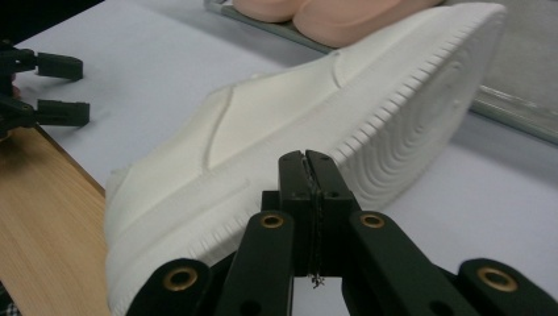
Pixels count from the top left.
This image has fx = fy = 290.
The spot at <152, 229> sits 0.12 m from the camera.
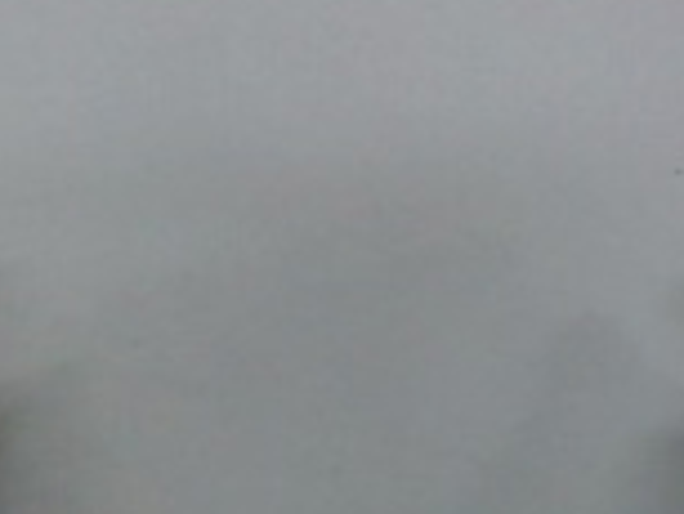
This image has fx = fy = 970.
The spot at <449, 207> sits 0.13 m from the camera.
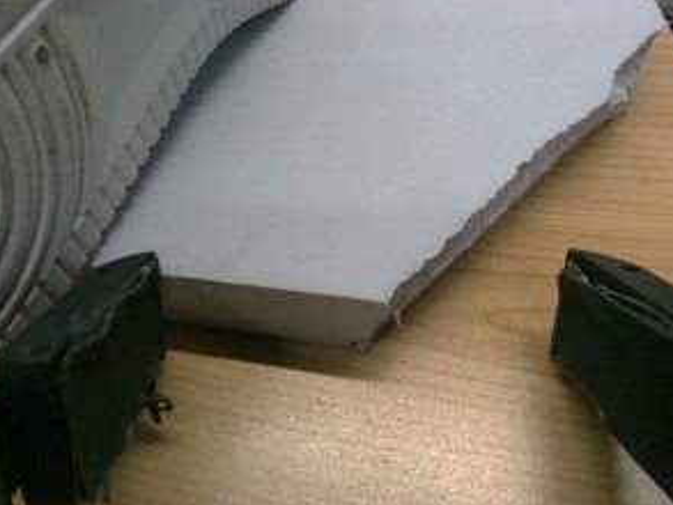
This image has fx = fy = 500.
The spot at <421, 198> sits 0.11 m from the camera.
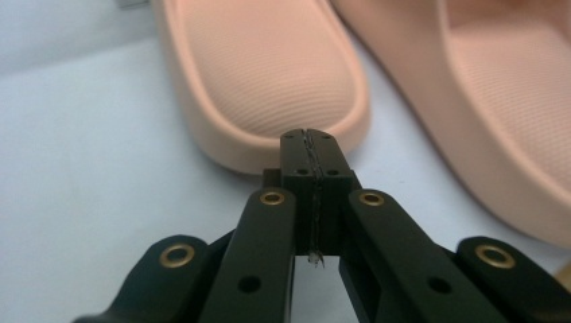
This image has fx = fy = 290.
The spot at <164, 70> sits 0.17 m from the camera.
